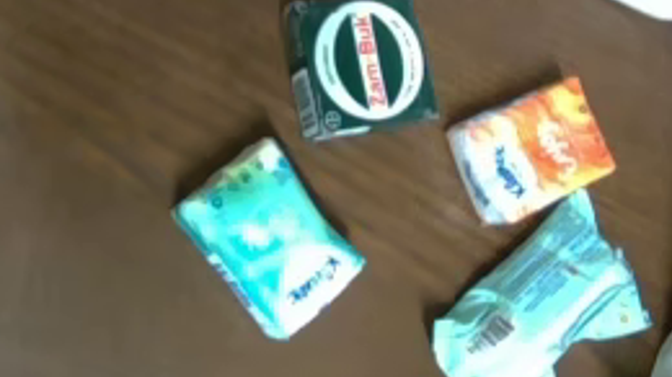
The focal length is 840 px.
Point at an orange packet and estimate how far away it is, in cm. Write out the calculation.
Location: (533, 153)
Edge pixels: (509, 104), (551, 201)
Apparent span = sqrt((551 - 509)^2 + (201 - 104)^2) = 106 px
Real span ≈ 5.2 cm
Distance from the camera = focal length * real span / apparent span = 840 * 5.2 / 106 = 41.2 cm
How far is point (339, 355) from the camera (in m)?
0.399
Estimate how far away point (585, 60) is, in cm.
46.8
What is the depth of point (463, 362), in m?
0.396
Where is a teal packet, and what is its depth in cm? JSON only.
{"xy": [554, 298], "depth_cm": 40.1}
